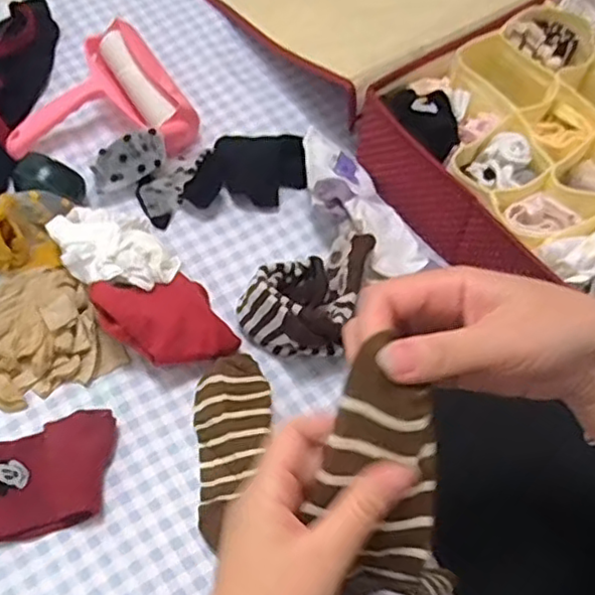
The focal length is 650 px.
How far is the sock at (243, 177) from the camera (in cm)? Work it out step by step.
Opposite edges: (184, 186), (306, 186)
True span ≈ 13.2 cm
Span in pixels = 306 − 184 = 122 px
Depth = focal length × true span / span in pixels = 650 × 13.2 / 122 = 70.3 cm
